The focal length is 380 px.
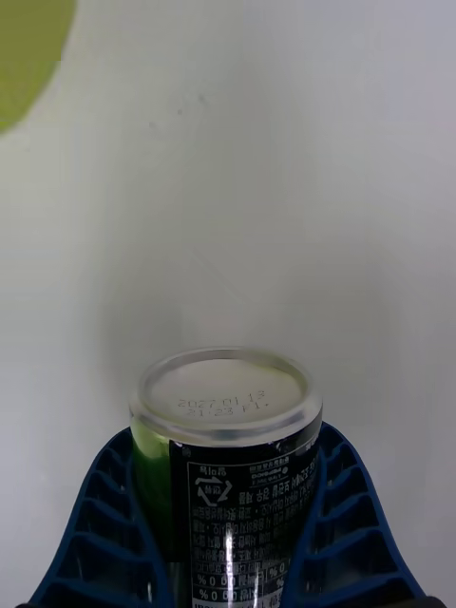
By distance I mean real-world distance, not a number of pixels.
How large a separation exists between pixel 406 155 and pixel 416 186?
1.4cm

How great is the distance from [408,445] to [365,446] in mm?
18

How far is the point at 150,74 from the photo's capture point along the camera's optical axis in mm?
162

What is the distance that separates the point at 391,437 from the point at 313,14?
18.1 centimetres

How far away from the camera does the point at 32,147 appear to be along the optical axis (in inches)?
6.65

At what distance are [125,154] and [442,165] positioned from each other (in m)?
0.134

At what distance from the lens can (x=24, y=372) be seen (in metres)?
0.173

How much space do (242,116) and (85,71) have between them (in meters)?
0.075

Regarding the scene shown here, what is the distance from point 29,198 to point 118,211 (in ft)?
0.141

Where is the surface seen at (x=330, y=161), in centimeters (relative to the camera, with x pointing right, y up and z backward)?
(4.4, 6.1, -15.6)

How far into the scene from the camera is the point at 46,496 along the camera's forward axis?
174 millimetres

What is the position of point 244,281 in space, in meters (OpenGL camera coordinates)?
(0.009, 0.011, -0.161)

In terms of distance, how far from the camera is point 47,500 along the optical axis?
0.174 metres

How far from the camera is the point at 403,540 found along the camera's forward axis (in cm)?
15.8

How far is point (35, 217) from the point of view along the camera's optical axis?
17.0cm

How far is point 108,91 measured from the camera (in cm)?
16.4

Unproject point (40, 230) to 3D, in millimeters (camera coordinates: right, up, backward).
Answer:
(-84, 35, -170)

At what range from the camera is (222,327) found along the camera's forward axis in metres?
0.163
